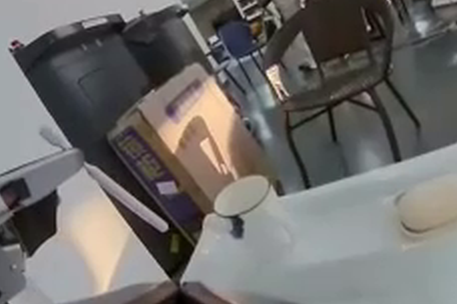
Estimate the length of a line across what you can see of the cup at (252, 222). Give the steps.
True size ≈ 6.4 cm
Opposite edges: (231, 233), (281, 208)
Size in pixels = √((281 - 231)² + (233 - 208)²) = 56 px
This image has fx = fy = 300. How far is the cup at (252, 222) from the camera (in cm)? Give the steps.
Distance = focal length · true size / size in pixels = 300 · 6.4 / 56 = 34.3 cm
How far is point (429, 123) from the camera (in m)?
1.168
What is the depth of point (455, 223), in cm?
24.0
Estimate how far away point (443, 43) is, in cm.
176.8
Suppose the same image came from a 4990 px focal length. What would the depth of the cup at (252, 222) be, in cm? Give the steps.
Distance = focal length · true size / size in pixels = 4990 · 6.4 / 56 = 570.3 cm
